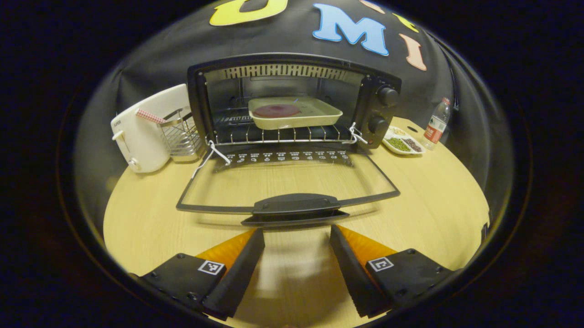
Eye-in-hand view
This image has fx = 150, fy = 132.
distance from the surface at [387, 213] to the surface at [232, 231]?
About 22.7 centimeters.
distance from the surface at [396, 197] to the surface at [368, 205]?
About 6.6 centimeters.
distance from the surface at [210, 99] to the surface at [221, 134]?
About 8.2 centimeters.
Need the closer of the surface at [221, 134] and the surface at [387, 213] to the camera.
The surface at [387, 213].
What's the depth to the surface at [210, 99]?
About 19.6 centimeters.
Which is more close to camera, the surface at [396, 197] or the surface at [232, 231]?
The surface at [232, 231].
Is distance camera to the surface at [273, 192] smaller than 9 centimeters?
No.
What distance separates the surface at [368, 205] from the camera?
About 19.7 centimeters.
